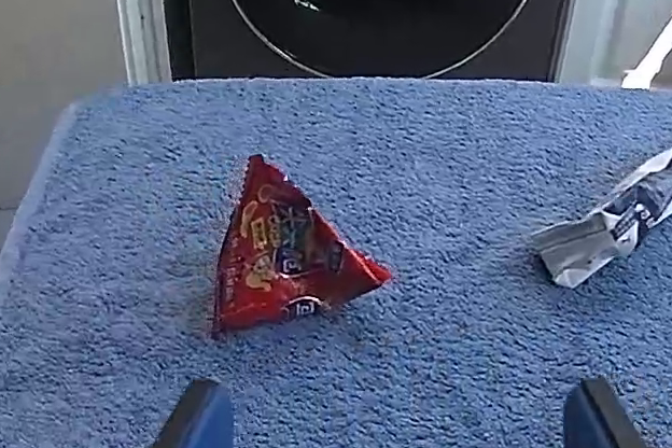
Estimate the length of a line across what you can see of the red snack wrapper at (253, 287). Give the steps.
Actual size ≈ 7.4 cm
Endpoints: (213, 330), (322, 216)
Apparent size = √((322 - 213)² + (330 - 216)²) = 158 px
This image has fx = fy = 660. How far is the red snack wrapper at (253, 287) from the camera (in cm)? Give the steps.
Depth = focal length · actual size / apparent size = 660 · 7.4 / 158 = 30.9 cm
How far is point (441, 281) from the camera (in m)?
0.34
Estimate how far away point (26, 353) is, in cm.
27.3
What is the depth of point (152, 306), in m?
0.31
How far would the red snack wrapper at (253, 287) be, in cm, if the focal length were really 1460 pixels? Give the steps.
Depth = focal length · actual size / apparent size = 1460 · 7.4 / 158 = 68.4 cm
